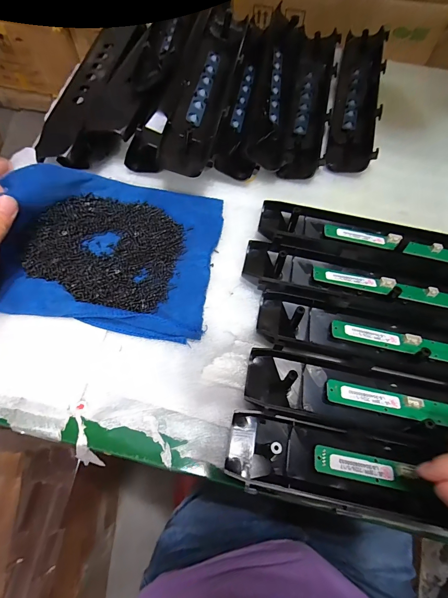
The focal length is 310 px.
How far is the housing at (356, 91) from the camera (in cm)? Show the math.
Edges: (365, 29), (348, 173)
Real span: about 18.9 cm
Span in the image = sqrt((365 - 348)^2 + (173 - 29)^2) = 145 px
Distance = focal length * real span / span in the image = 310 * 18.9 / 145 = 40.4 cm
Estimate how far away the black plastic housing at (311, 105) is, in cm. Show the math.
Edges: (324, 36), (294, 179)
Real span: about 18.7 cm
Span in the image = sqrt((324 - 294)^2 + (179 - 36)^2) = 146 px
Distance = focal length * real span / span in the image = 310 * 18.7 / 146 = 39.7 cm
